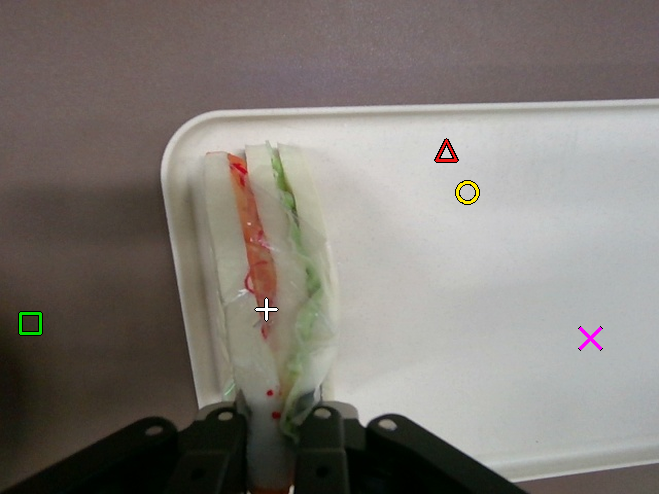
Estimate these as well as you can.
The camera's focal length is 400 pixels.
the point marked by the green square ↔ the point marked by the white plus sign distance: 177 millimeters
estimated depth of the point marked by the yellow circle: 235 millimeters
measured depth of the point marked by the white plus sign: 144 millimeters
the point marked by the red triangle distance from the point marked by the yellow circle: 29 millimeters
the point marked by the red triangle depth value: 226 millimeters
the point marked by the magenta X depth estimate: 278 millimeters
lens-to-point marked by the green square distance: 231 millimeters
